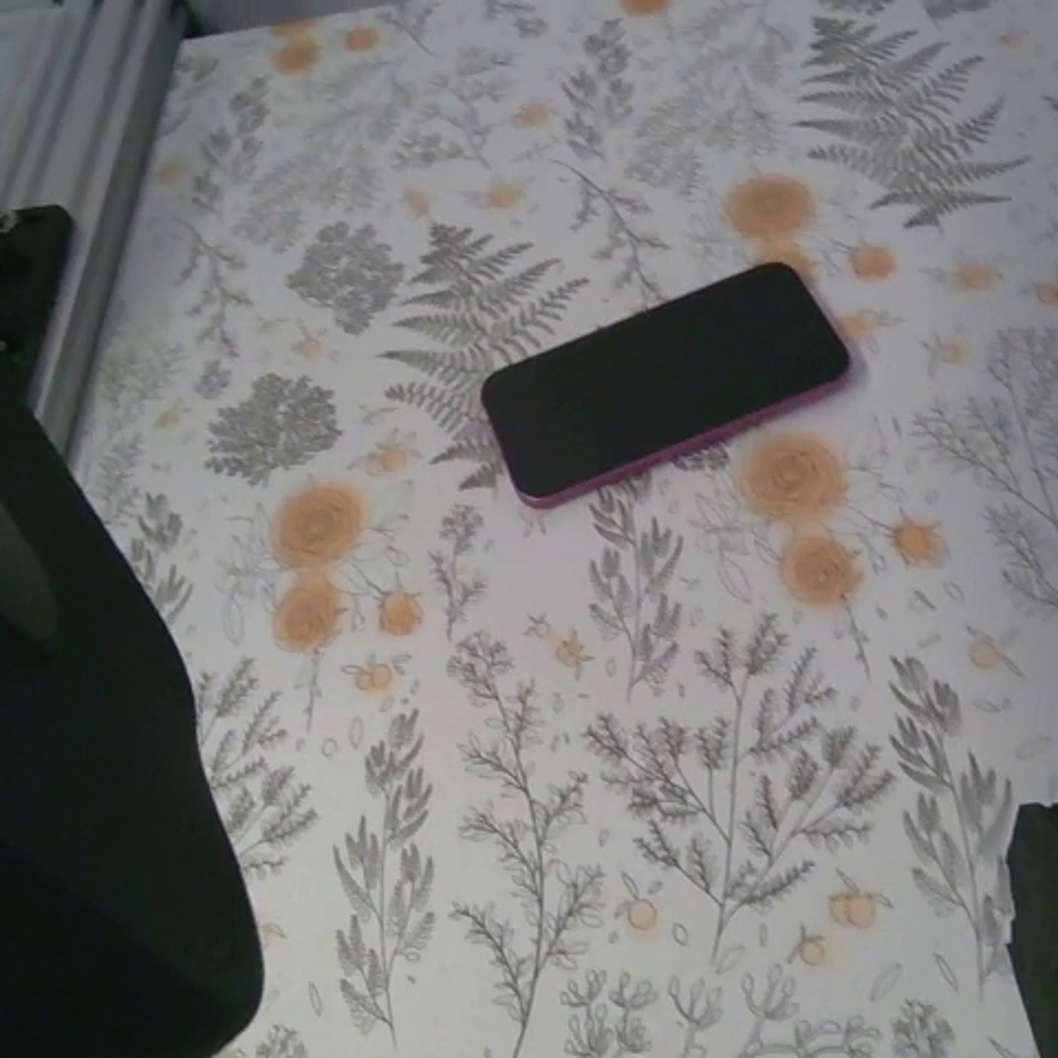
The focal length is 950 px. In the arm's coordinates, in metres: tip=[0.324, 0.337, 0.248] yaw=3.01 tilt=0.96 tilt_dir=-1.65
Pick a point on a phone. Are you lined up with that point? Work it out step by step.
Phone: pixel (732, 353)
Going straight down, the gripper lands at: (672, 1010)
Error right in the picture ≈ 0.035 m
Error up in the picture ≈ 0.245 m
Picture right, in the arm's axes = (cos(yaw), sin(yaw)) = (cos(3.01), sin(3.01)) = (-0.991, 0.131)
Picture up, in the arm's axes = (-sin(yaw), cos(yaw)) = (-0.131, -0.991)
Move = error right × picture right + error up × picture up = 0.035 × (-0.991, 0.131) + 0.245 × (-0.131, -0.991) = (-0.067, -0.238) m
Target = tip + move = (0.324, 0.337) + (-0.067, -0.238) = (0.257, 0.099) m
Length of the move = √((-0.067)² + (-0.238)²) = 0.247 m
Lined up (within 0.02 m)? 0.247 ≥ 0.02, so no
